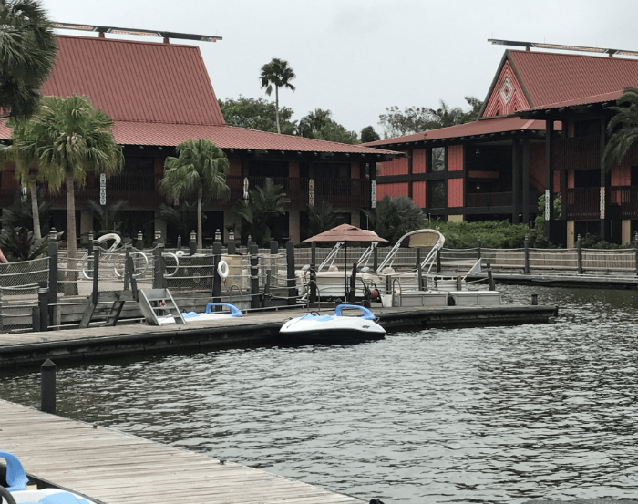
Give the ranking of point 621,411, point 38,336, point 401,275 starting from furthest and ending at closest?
point 401,275 > point 38,336 > point 621,411

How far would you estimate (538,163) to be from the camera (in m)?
64.1

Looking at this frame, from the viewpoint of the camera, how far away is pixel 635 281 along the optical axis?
38.8 m

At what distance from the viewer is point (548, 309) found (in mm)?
28766

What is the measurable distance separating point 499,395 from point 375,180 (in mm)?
41371

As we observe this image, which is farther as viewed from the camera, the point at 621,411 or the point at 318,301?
the point at 318,301

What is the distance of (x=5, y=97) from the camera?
24953 millimetres

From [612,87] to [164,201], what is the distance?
33220mm

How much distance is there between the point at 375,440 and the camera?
42.9 ft

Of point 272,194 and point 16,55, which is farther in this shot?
point 272,194

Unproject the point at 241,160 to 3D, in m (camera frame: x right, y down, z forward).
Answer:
(-4.21, -4.93, 54.38)

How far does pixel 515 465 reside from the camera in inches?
462

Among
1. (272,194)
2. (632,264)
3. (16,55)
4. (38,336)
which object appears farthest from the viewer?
(272,194)

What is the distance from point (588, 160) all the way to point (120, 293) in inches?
1433

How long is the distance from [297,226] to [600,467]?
45.2m

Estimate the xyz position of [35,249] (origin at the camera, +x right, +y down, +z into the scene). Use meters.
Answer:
(-8.77, -0.08, 31.06)

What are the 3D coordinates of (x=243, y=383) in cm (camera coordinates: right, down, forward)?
(-134, 234, 1791)

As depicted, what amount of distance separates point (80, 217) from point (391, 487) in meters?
42.3

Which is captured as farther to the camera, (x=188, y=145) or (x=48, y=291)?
(x=188, y=145)

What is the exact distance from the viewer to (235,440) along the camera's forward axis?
43.1 ft

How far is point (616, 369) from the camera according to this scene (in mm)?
19359

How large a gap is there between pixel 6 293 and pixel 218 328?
15.8 feet

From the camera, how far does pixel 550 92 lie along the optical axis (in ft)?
217
